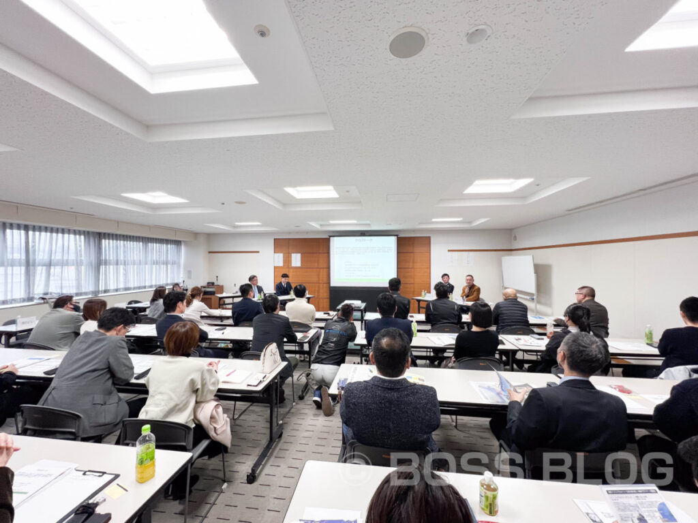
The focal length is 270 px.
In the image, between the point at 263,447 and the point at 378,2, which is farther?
the point at 263,447

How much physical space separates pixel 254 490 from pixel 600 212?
666cm

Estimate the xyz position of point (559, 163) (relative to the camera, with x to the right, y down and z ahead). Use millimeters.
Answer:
(2321, -1083, 2977)

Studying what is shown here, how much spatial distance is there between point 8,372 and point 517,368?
5.87 m

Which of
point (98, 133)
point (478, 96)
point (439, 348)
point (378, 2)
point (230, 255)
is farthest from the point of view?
point (230, 255)

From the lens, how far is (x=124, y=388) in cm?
243

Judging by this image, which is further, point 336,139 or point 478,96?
point 336,139

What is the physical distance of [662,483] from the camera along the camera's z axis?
1.68 m

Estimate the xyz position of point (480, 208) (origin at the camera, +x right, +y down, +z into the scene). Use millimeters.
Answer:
(2629, -1072, 5422)

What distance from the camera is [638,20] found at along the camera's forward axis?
1.38 meters

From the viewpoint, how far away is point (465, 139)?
8.00 ft

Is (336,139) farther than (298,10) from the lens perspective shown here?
Yes

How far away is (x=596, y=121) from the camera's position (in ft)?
6.86

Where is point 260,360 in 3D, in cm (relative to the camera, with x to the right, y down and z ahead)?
(-82, 92, 252)

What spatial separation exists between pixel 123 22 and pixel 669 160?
16.0 ft

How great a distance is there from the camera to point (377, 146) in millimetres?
2570

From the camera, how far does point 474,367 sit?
2492 mm

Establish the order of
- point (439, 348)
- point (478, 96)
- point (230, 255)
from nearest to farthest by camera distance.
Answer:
point (478, 96) → point (439, 348) → point (230, 255)

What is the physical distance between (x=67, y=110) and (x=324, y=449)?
3.40 m

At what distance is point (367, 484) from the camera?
1148mm

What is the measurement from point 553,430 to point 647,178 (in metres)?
3.97

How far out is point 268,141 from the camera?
8.14 feet

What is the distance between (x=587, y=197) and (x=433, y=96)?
4.30m
